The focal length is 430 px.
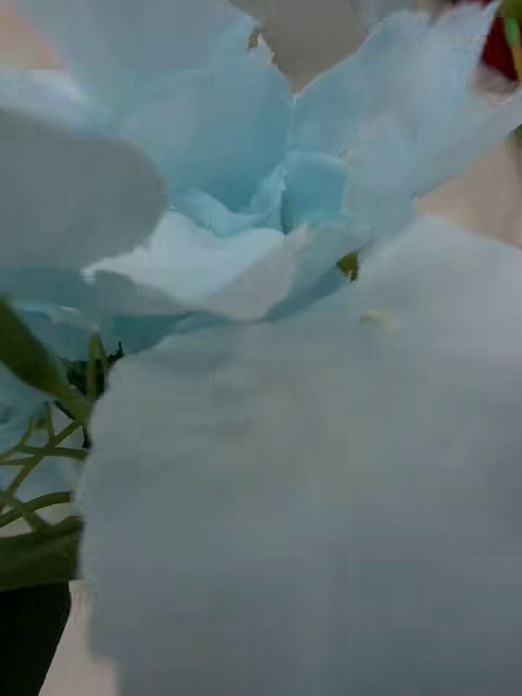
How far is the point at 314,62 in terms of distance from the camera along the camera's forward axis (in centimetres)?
15.4

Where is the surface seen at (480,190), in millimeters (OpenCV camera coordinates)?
(88, -62, 167)

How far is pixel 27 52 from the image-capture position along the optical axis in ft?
0.445

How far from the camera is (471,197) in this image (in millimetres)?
167

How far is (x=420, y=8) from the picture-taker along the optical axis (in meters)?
0.160

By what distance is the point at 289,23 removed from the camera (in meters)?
0.151

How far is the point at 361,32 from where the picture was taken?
0.156 meters

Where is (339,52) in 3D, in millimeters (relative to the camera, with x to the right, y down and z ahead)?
(30, -109, 155)

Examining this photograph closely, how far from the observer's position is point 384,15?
0.518 ft

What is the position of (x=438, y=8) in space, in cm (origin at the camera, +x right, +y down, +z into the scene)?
(6.9, -13.0, 16.1)

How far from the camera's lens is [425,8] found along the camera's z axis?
16.1 centimetres

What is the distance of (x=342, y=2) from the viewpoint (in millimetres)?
154
